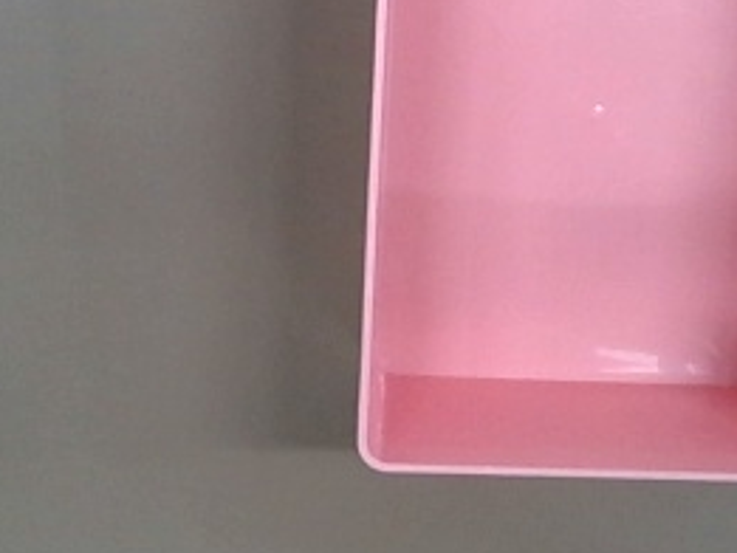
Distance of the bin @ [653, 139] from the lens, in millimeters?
The distance from the camera to the bin @ [653, 139] is 581 mm.
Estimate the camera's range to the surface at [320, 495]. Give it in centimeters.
The z-distance from the camera to the surface at [320, 495] is 63.1 cm.
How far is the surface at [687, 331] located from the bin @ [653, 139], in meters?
As the crow flies, the surface at [687, 331] to the bin @ [653, 139] is 0.110 m.
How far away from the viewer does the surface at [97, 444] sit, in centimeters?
From the lens, the surface at [97, 444] is about 61.9 cm away.
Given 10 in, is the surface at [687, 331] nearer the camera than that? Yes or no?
no
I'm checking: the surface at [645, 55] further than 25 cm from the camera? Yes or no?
yes
